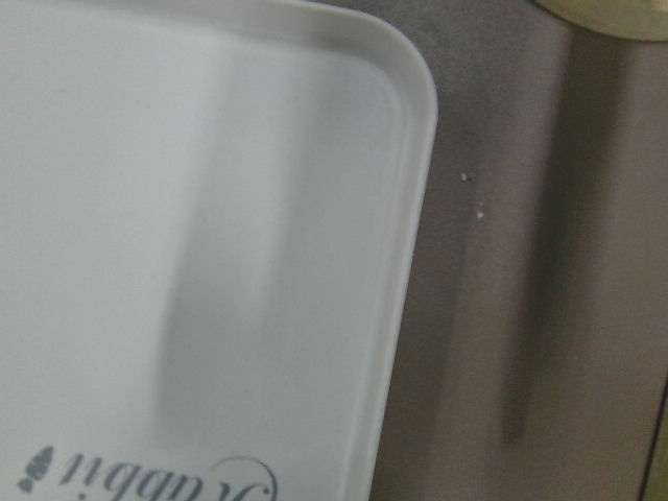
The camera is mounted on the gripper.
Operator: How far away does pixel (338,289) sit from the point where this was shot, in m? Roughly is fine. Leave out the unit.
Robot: 0.17
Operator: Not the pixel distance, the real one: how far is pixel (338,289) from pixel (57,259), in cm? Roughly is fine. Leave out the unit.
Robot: 10
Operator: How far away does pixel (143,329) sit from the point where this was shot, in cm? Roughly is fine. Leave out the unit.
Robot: 17
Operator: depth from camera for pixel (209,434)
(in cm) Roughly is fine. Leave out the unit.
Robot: 17
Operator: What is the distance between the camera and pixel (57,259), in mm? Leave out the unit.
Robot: 173
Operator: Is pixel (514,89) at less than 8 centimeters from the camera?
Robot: nope
